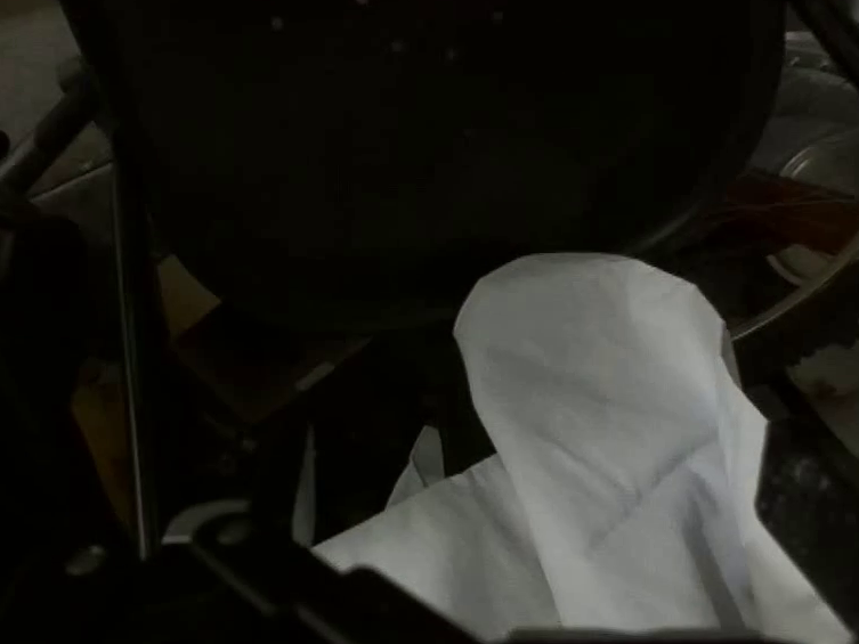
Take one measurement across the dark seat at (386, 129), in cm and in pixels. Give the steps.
Physical span ≈ 39.5 cm
Endpoints: (119, 129), (759, 129)
Span in pixels = 759 - 119 = 640 px
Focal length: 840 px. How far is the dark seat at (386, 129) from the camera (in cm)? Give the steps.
Depth = focal length × physical span / span in pixels = 840 × 39.5 / 640 = 51.8 cm
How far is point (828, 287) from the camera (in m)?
0.890
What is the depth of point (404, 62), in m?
0.481
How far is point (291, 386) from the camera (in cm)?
110.2
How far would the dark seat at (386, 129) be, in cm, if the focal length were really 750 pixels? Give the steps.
Depth = focal length × physical span / span in pixels = 750 × 39.5 / 640 = 46.3 cm
